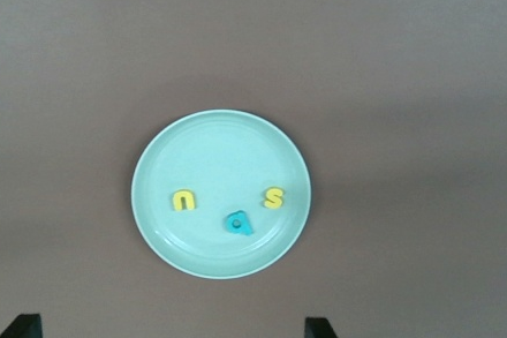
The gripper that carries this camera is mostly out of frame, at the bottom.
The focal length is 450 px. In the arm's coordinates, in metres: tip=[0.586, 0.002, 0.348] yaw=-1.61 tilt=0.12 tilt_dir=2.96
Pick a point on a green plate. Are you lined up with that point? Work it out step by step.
Green plate: at (217, 150)
Spot straight below the gripper: (198, 145)
Gap right in the image ≈ 0.020 m
Gap up in the image ≈ -0.006 m
Image right, in the arm's axes = (cos(yaw), sin(yaw)) = (cos(-1.61), sin(-1.61)) = (-0.039, -0.999)
Image up, in the arm's axes = (-sin(yaw), cos(yaw)) = (0.999, -0.039)
Move = gap right × image right + gap up × image up = 0.020 × (-0.039, -0.999) + (-0.006) × (0.999, -0.039) = (-0.007, -0.020) m
New position = tip + move = (0.586, 0.002) + (-0.007, -0.020) = (0.579, -0.018) m
Distance to move = √((-0.007)² + (-0.020)²) = 0.021 m
Lined up (within 0.02 m)? 0.021 ≥ 0.02, so no
